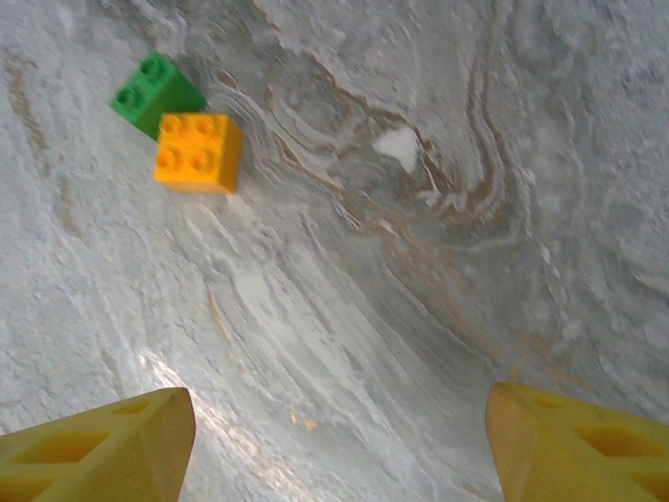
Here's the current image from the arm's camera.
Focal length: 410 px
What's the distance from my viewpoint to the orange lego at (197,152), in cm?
About 17.5cm.

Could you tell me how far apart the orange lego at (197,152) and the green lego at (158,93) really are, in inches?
Looks like 1.2in.

